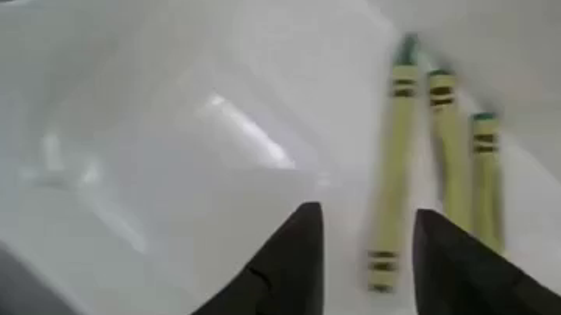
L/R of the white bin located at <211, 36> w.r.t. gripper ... Left.
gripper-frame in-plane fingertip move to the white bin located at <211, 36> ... Left by 5.2 centimetres; up by 2.8 centimetres.
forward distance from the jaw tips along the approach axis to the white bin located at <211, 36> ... 9.1 centimetres.
